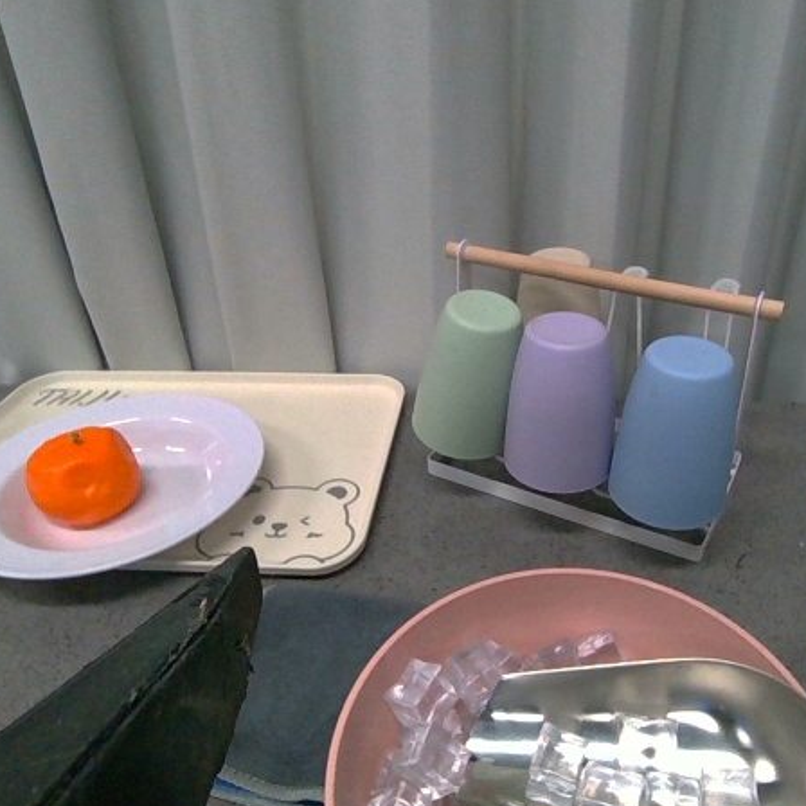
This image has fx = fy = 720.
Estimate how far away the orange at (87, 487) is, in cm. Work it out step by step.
Real size ~ 7.1 cm
Edges: (64, 434), (102, 522)
Size in the image = sqrt((102 - 64)**2 + (522 - 434)**2) = 96 px
Distance = focal length * real size / size in the image = 720 * 7.1 / 96 = 53.2 cm
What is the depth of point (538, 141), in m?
0.615
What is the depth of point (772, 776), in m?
0.275
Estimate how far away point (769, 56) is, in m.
0.548
